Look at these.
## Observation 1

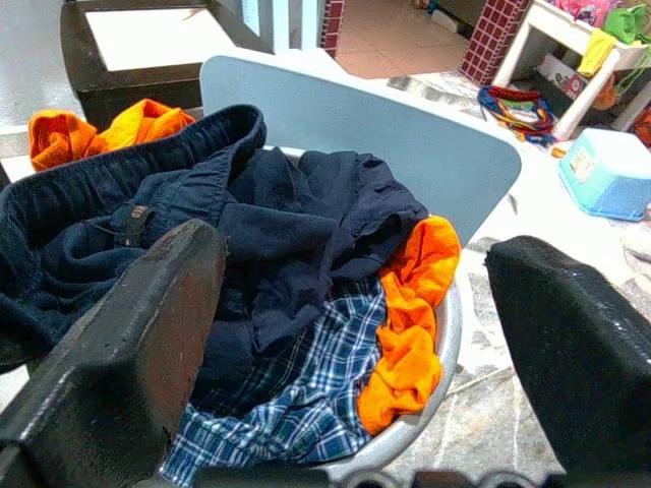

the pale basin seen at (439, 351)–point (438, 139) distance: 244 millimetres
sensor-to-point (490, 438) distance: 866 millimetres
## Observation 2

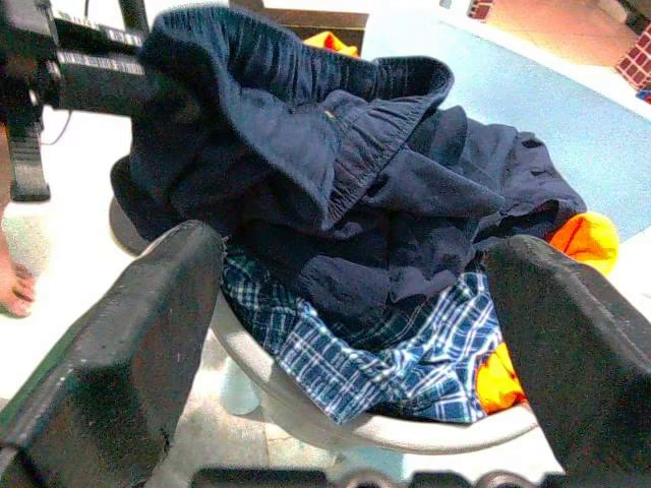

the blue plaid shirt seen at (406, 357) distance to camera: 236 millimetres
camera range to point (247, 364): 259 millimetres
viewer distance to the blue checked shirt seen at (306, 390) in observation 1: 264 millimetres
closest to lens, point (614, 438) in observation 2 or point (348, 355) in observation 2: point (614, 438) in observation 2
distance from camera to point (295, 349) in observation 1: 323 millimetres
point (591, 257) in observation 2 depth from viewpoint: 331 millimetres
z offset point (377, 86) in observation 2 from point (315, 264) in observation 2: 55 millimetres
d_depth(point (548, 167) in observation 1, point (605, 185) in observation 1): 227 millimetres
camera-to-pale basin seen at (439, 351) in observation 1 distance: 307 millimetres
